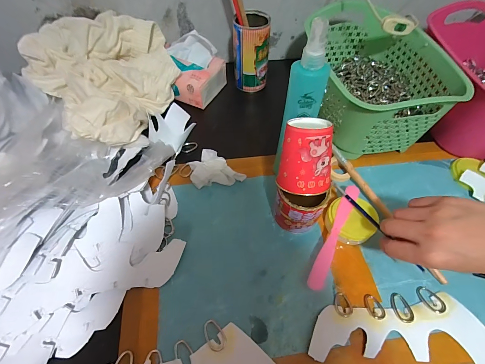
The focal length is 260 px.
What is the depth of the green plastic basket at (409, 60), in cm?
44.2
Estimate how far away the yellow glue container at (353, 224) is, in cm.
36.5
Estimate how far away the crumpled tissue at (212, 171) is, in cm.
40.5
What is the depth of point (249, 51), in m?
0.462
